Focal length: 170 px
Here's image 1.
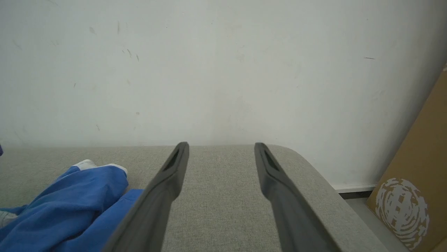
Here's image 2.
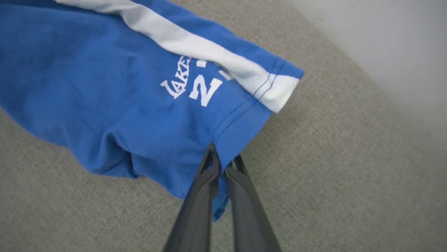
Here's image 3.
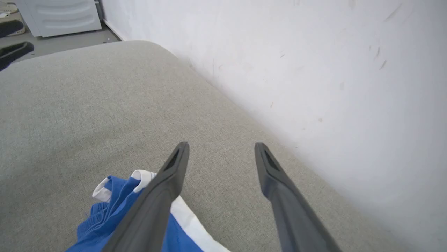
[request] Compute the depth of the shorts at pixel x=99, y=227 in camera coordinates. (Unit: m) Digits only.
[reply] 0.176
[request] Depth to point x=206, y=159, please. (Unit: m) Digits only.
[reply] 0.310
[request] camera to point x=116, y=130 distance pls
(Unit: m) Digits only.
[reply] 0.316
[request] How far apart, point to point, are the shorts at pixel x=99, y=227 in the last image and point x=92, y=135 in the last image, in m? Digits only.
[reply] 0.183
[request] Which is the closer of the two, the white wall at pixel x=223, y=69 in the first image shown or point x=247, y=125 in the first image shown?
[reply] white wall at pixel x=223, y=69 in the first image shown
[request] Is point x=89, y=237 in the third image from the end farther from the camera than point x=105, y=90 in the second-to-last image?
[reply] yes
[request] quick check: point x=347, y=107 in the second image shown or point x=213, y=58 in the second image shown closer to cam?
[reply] point x=213, y=58 in the second image shown
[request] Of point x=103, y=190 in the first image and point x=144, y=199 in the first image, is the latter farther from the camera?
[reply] no
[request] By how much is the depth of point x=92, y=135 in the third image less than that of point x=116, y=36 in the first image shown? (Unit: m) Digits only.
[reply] 0.107
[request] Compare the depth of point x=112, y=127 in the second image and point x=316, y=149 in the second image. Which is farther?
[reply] point x=316, y=149 in the second image
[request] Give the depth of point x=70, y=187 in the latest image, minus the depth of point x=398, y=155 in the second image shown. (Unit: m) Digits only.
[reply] 0.055
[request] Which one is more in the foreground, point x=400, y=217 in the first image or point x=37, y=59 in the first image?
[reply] point x=37, y=59 in the first image
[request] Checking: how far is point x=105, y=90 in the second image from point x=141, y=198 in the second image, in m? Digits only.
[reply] 0.090
